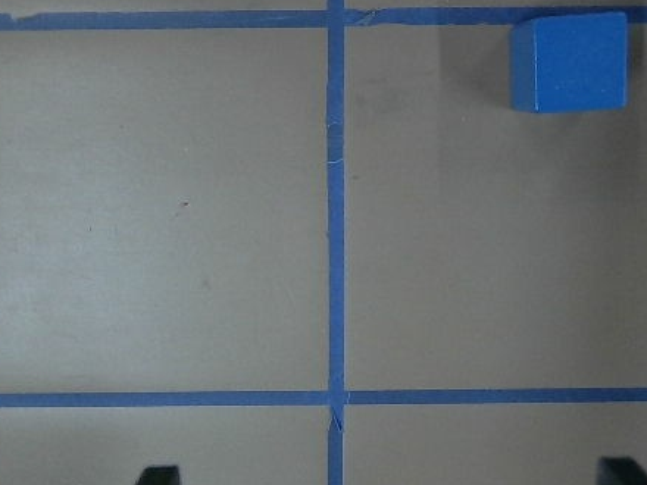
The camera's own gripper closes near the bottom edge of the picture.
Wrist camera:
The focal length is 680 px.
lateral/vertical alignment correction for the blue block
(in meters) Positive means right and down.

(0.110, -0.130)

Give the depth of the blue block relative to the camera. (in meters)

0.357

